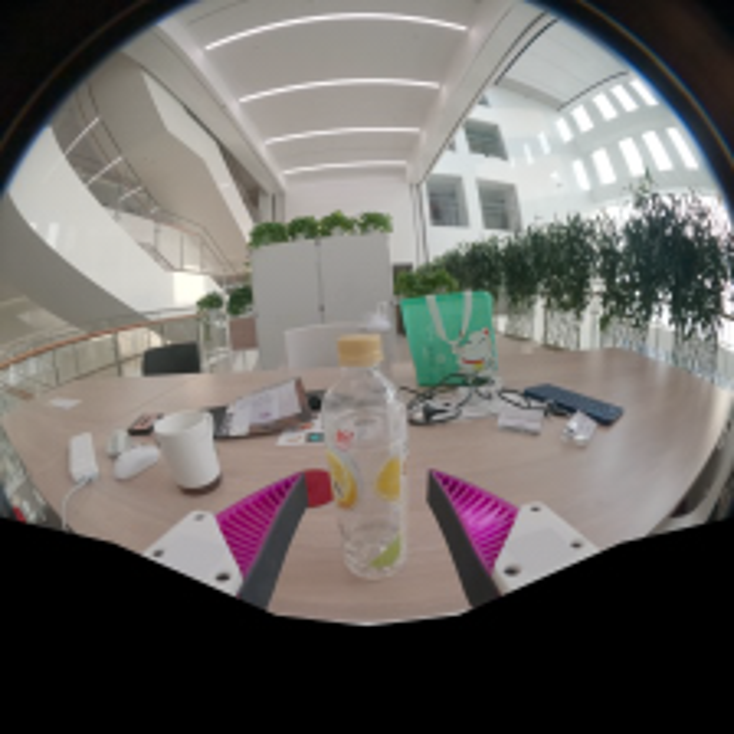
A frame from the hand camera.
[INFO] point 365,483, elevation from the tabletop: 5 in
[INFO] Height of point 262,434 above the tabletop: 0 in
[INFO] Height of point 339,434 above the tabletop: 6 in
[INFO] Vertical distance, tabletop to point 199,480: 1 in
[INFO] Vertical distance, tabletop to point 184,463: 2 in
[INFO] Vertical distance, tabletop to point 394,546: 2 in
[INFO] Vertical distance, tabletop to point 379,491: 4 in
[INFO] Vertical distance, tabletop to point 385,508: 4 in
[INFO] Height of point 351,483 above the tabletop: 5 in
